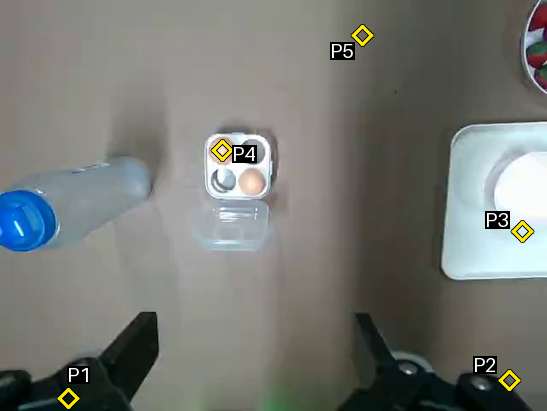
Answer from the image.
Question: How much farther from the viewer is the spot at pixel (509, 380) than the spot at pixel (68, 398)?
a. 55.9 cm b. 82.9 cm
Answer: a

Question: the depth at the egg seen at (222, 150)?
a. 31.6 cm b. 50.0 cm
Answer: b

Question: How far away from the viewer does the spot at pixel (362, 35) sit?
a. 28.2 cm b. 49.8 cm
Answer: b

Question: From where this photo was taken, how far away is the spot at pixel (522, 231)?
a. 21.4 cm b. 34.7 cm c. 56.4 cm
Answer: c

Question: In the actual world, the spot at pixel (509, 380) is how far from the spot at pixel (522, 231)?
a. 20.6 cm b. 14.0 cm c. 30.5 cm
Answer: c

